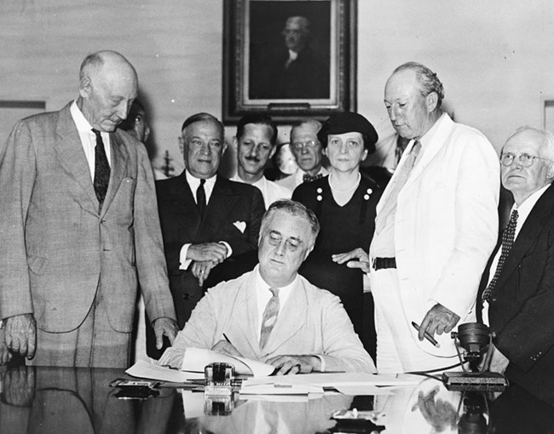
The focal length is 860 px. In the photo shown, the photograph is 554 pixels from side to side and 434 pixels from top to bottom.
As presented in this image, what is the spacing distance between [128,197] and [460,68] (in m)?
3.83

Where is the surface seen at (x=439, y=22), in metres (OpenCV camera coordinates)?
(1.30, -1.56, 6.85)

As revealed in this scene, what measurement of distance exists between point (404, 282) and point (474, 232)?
1.26 ft

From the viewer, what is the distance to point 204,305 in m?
3.42

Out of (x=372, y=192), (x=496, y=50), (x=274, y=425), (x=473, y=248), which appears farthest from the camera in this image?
(x=496, y=50)

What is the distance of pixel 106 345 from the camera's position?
374cm

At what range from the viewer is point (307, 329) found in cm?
336

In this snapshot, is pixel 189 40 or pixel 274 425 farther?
pixel 189 40

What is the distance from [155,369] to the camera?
9.54 feet

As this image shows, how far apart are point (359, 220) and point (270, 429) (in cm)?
223

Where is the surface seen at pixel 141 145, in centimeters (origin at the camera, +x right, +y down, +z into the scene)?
(-65, -34, 410)

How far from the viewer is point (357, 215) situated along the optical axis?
13.8 feet

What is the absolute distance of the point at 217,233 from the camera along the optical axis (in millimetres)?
4527

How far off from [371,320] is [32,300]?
1.68 metres

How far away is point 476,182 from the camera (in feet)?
11.4

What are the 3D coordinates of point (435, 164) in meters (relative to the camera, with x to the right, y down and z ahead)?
(0.67, -0.22, 3.63)

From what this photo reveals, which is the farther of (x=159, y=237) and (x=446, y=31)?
(x=446, y=31)

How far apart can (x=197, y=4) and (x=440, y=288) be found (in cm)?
438

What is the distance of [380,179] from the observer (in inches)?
232

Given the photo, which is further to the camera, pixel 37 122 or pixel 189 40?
pixel 189 40

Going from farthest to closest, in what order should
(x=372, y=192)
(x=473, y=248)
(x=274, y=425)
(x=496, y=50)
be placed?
(x=496, y=50) → (x=372, y=192) → (x=473, y=248) → (x=274, y=425)

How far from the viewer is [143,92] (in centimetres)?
699

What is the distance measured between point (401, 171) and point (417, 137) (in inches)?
8.3
